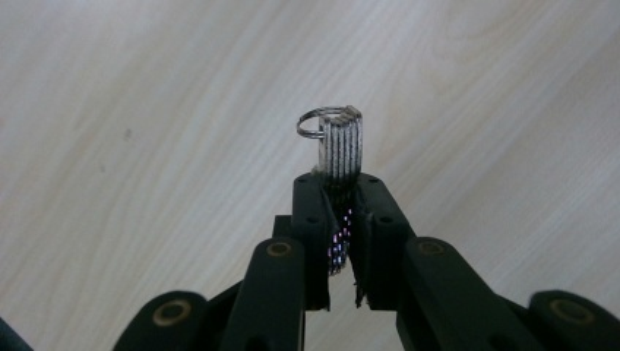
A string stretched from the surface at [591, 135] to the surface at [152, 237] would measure 29.2 cm.
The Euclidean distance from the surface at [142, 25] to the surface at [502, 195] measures 26.5 cm.
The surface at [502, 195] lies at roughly 19.3 cm from the camera.
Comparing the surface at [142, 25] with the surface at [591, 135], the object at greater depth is the surface at [142, 25].
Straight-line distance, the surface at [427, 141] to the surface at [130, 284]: 23.7 cm.
